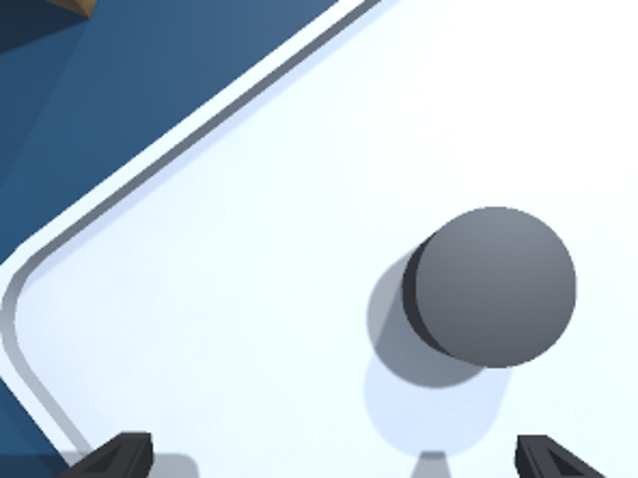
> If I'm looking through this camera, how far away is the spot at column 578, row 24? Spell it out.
seventeen centimetres
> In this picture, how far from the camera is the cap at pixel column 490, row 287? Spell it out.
fourteen centimetres
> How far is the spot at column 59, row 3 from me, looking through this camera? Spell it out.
eighteen centimetres
